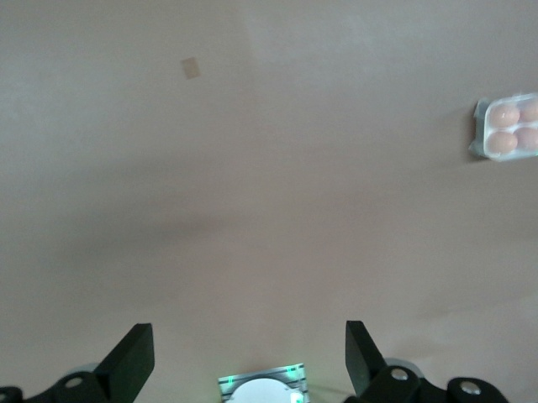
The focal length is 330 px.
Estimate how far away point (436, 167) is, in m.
0.604
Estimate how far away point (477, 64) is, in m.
0.551
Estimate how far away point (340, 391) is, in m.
0.761
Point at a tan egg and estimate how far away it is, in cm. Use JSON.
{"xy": [501, 142], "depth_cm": 54.7}
